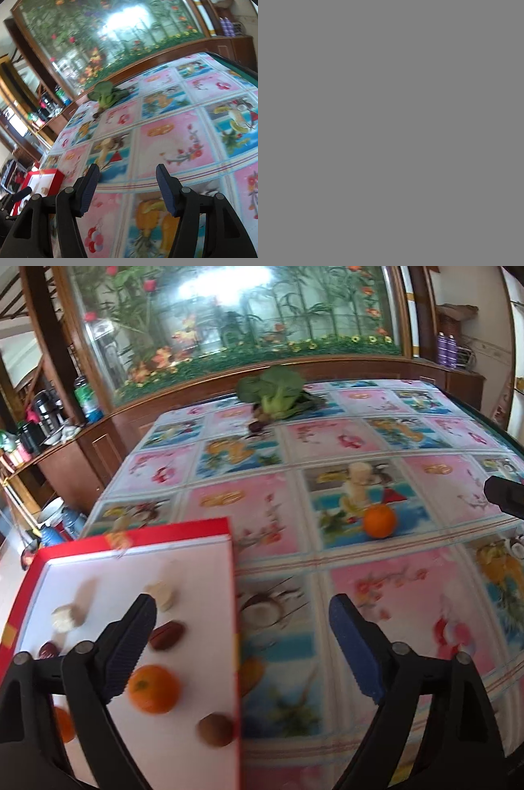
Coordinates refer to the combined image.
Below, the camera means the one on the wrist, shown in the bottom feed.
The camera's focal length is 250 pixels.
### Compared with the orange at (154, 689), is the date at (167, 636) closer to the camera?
No.

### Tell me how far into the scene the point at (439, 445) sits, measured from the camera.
29.6 cm.

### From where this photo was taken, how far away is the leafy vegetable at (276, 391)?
38.3 cm.

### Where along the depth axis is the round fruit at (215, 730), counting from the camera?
10.0 cm.

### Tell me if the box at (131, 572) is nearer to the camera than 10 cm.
No.

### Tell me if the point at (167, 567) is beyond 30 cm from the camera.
No.

